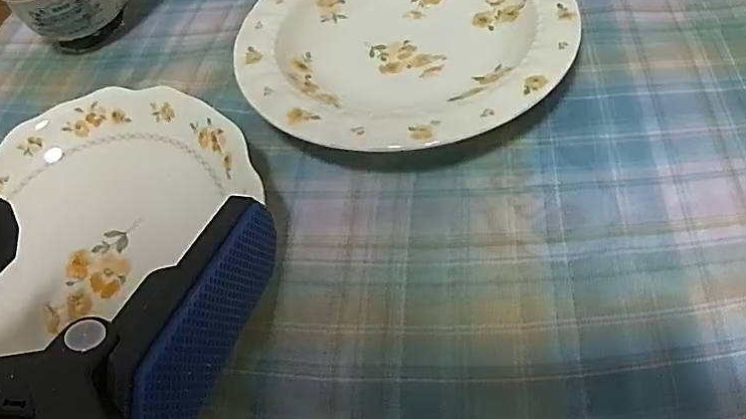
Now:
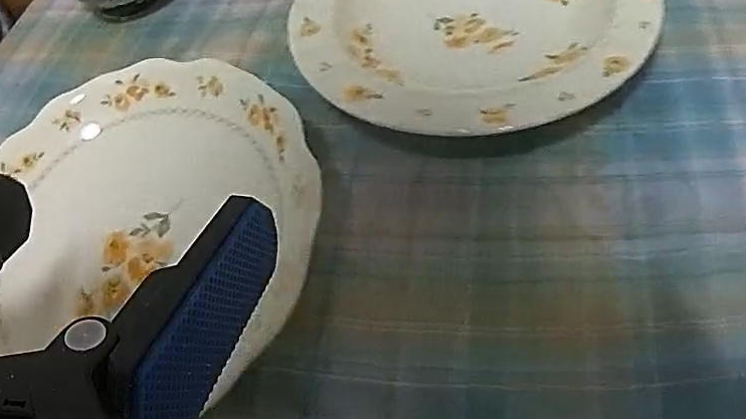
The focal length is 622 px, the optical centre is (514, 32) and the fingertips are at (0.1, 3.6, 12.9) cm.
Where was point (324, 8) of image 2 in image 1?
[266, 38]
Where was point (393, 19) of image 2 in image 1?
[331, 47]
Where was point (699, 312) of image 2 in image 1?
[621, 309]
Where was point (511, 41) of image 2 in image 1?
[440, 65]
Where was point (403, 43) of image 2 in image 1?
[340, 69]
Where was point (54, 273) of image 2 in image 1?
[21, 290]
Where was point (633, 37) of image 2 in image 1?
[552, 57]
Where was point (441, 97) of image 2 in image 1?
[374, 117]
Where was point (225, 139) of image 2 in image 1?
[178, 160]
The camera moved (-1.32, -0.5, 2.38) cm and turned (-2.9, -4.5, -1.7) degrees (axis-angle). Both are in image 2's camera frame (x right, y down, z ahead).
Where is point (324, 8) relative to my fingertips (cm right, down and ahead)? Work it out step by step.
Match in image 1: (266, 38)
Lens distortion: small
Without the rotation = (266, 38) rotated by (2.9, 4.5, 1.7) degrees = (321, 0)
Shift in y = 0 − 8 = -8 px, too small to triangulate
Depth by eye ≈ 34.1 cm
Right of the camera ≈ -10.8 cm
Down from the camera ≈ -1.3 cm
Offset = (right, down, depth) − fingertips = (-10.8, -1.3, 34.1) − (0.1, 3.6, 12.9) = (-10.9, -4.9, 21.2) cm
Would closing now pinch that exact spot? no
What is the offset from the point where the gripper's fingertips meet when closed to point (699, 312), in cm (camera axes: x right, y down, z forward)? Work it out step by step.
Match in image 1: (621, 309)
Lens distortion: too large to triangulate
Depth by eye ≈ 22.7 cm
Right of the camera ≈ 7.5 cm
Down from the camera ≈ 11.5 cm
Offset = (right, down, depth) − fingertips = (7.5, 11.5, 22.7) − (0.1, 3.6, 12.9) = (7.4, 7.9, 9.8) cm
Would closing now pinch that exact spot? no
